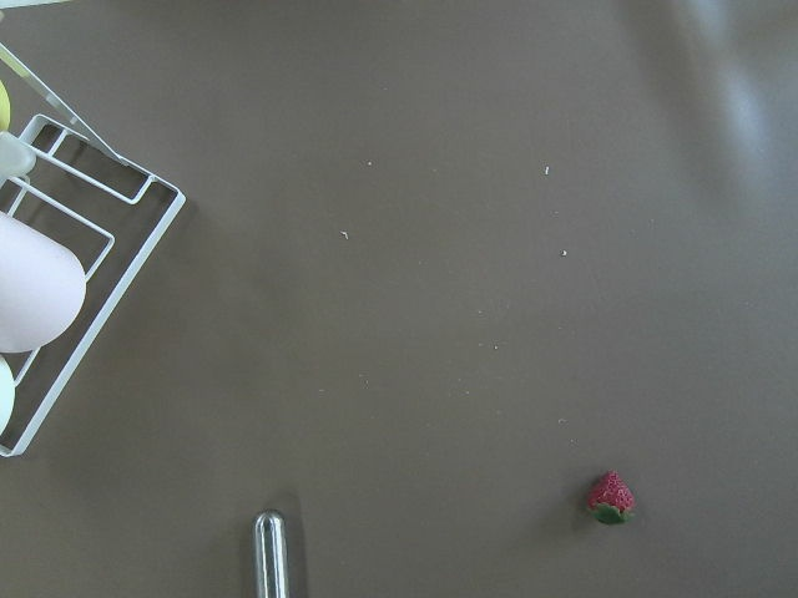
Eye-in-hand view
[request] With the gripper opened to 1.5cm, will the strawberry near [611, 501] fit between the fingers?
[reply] No.
